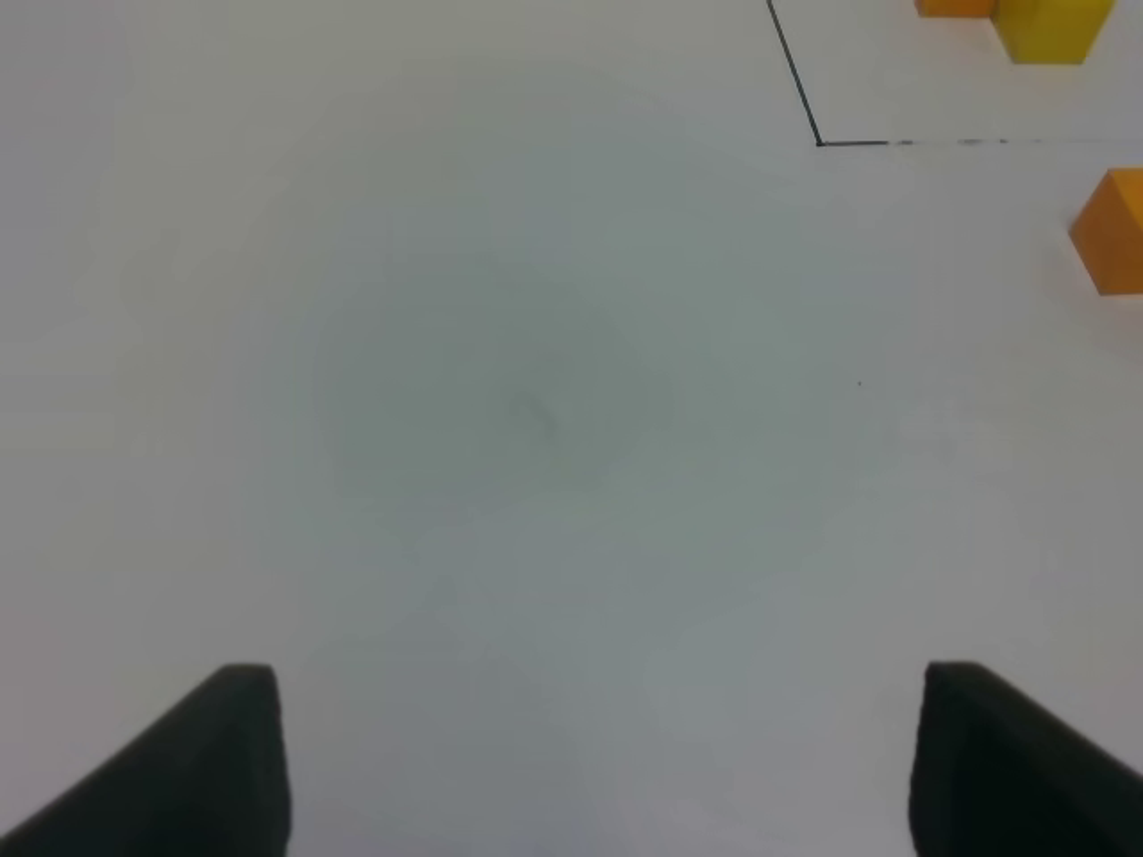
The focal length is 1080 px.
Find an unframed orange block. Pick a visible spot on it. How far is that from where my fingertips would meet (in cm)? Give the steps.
Where the fingertips would meet: pixel (611, 699), depth ≈ 12.4 cm
Unframed orange block: pixel (1111, 231), depth ≈ 46.7 cm
Forward = object depth - fingertip depth = 46.7 - 12.4 = 34.3 cm
Right of the fingertips ≈ 22.3 cm
Down from the fingertips ≈ -11.7 cm
Straight-line distance = √(forward² + right² + down²) = √(34.3² + 22.3² + (-11.7)²) = 42.6 cm
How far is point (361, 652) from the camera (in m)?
0.350
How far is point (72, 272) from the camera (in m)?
0.430
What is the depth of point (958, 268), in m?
0.473
